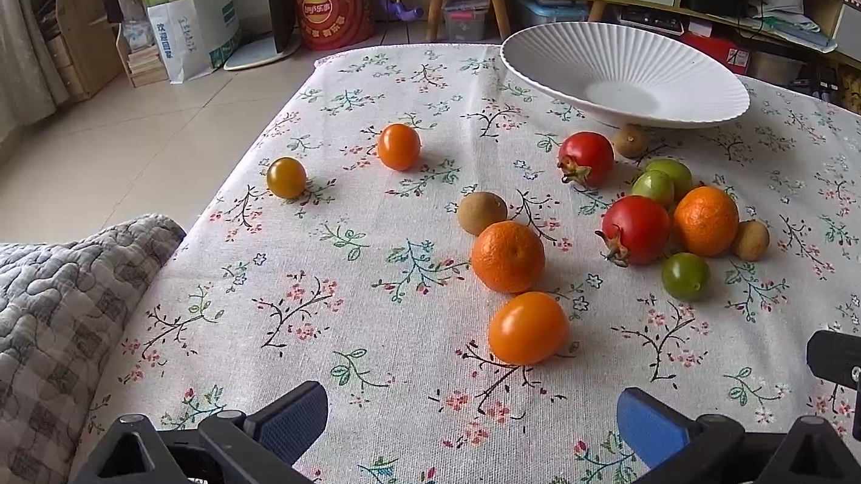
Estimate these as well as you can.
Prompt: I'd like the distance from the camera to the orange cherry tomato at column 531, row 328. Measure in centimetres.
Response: About 19.1 centimetres.

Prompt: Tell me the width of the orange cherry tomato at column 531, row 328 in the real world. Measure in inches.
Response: About 1.4 inches, judging by the image.

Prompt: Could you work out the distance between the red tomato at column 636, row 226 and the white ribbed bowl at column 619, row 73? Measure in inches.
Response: Best guess: 8.5 inches.

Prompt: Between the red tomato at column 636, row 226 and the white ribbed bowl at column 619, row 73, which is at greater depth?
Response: The more distant is the white ribbed bowl.

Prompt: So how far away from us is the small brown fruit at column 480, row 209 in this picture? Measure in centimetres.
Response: Somewhere near 24.2 centimetres.

